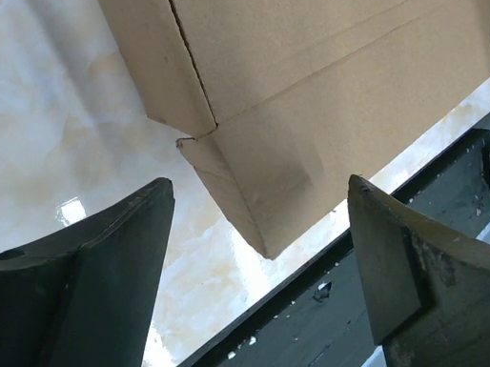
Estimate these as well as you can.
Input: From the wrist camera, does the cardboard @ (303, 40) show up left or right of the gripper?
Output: Right
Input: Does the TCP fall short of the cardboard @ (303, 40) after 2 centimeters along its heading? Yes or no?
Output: Yes
